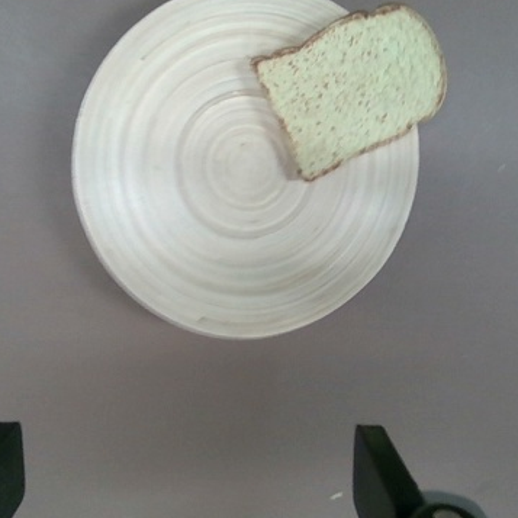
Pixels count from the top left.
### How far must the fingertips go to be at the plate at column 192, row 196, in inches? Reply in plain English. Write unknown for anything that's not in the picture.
The Euclidean distance from the gripper fingertips to the plate at column 192, row 196 is 14.0 inches.

